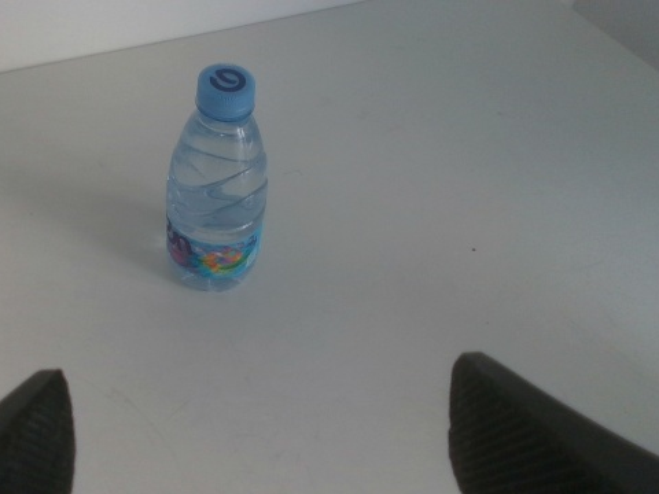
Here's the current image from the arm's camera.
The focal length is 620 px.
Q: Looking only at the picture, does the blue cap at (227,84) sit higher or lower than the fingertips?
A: higher
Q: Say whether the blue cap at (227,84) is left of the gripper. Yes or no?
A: yes
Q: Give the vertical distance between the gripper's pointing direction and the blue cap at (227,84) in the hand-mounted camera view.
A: 3.5 centimetres up
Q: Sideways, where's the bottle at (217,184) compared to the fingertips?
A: 2.1 centimetres left
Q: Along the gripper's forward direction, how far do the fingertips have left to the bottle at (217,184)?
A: 24.5 centimetres
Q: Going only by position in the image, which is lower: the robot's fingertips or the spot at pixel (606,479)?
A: the spot at pixel (606,479)
